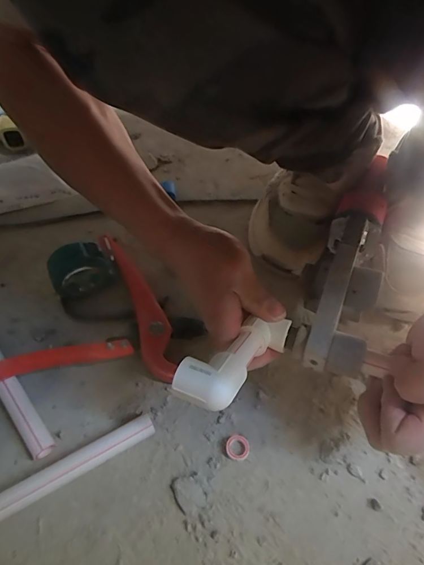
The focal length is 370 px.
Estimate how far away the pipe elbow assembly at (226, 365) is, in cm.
29.0
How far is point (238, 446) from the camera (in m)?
0.34
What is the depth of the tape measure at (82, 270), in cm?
42.0
